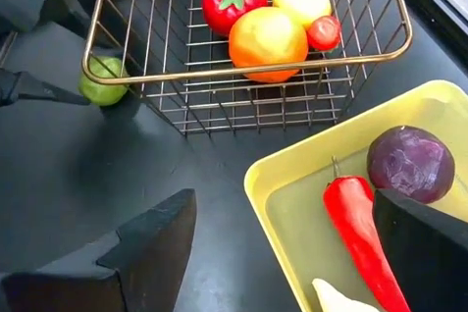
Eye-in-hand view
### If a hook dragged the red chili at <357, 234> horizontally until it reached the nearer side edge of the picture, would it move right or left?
Right

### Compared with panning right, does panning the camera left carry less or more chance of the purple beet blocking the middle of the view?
Less

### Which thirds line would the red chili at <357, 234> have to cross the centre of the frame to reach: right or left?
Left

